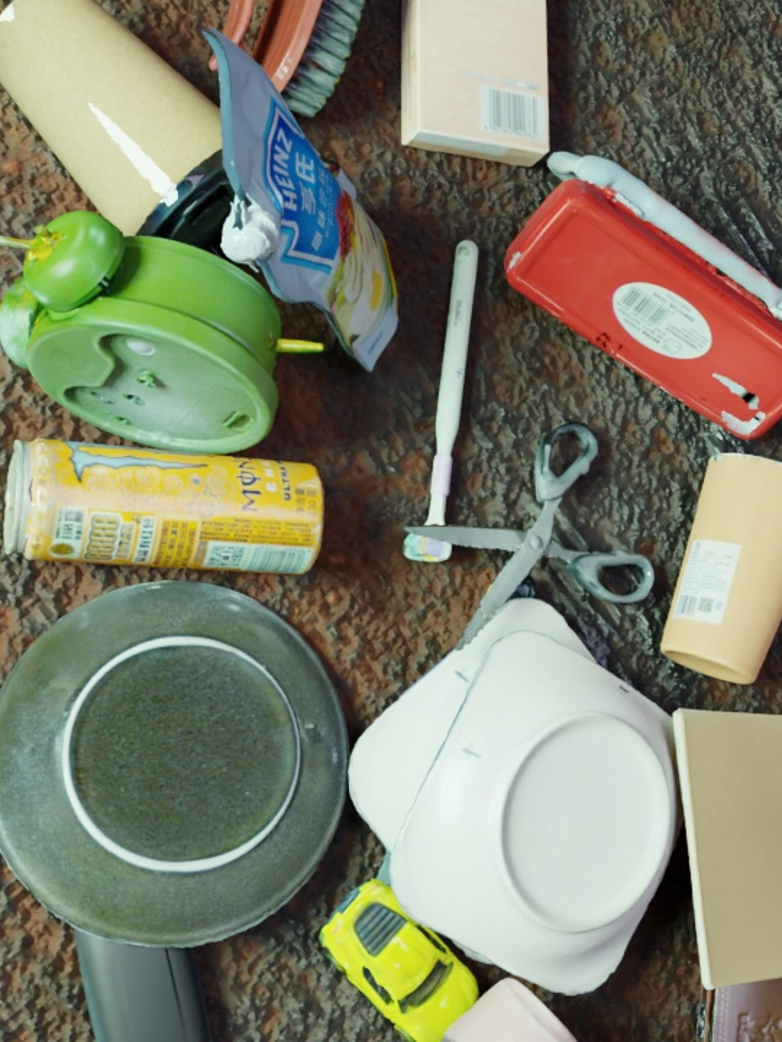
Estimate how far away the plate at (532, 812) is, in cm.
69.2
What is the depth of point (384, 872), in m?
0.717
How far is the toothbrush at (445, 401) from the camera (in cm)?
75.0
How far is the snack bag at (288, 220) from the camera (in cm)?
64.1
